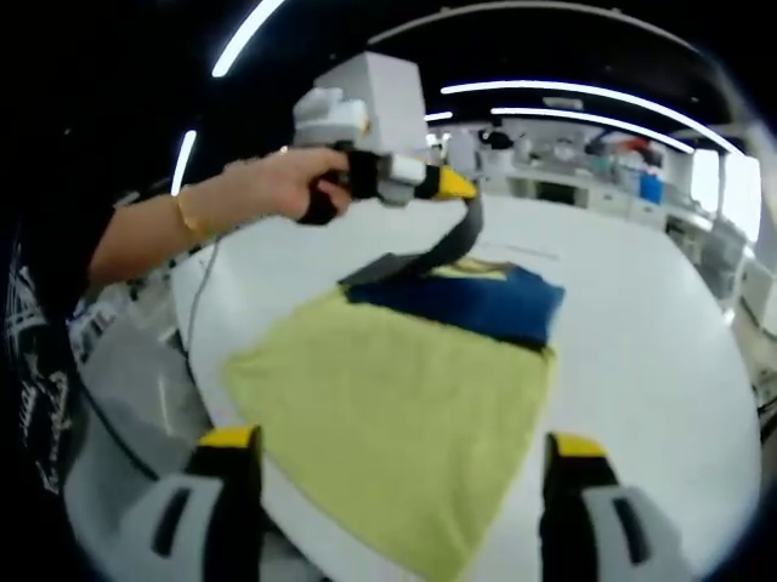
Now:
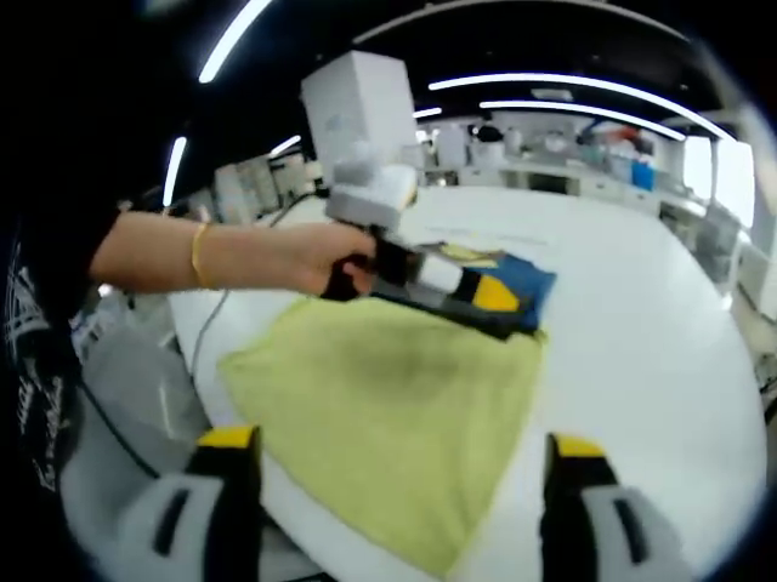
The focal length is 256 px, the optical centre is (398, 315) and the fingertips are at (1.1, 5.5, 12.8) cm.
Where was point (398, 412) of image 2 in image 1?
[402, 422]
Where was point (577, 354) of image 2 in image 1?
[583, 371]
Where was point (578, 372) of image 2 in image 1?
[583, 389]
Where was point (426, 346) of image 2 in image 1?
[431, 357]
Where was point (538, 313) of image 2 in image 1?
[546, 328]
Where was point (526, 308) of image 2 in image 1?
[533, 322]
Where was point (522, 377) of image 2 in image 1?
[529, 393]
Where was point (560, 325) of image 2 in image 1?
[567, 340]
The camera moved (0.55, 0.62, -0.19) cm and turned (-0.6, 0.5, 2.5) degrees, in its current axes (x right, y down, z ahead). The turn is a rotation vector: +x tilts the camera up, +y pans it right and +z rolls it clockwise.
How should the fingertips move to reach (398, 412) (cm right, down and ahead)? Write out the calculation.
Match in image 1: (402, 422)
Lens distortion: small
Without the rotation = (402, 422) rotated by (0.6, -0.5, -2.5) degrees = (404, 419)
Shift in y = 419 - 412 = 7 px, too small to triangulate
Depth ≈ 20.8 cm
Right of the camera ≈ 0.0 cm
Down from the camera ≈ 8.4 cm
Offset = (right, down, depth) - fingertips = (0.0, 8.4, 20.8) - (1.1, 5.5, 12.8) = (-1.1, 2.9, 8.0) cm
Between the fingers? no
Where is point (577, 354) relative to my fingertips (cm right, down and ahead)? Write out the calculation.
Match in image 1: (583, 371)
Lens distortion: too large to triangulate
Depth ≈ 21.4 cm
Right of the camera ≈ 18.3 cm
Down from the camera ≈ 4.1 cm
Offset = (right, down, depth) - fingertips = (18.3, 4.1, 21.4) - (1.1, 5.5, 12.8) = (17.2, -1.4, 8.6) cm
Between the fingers? no
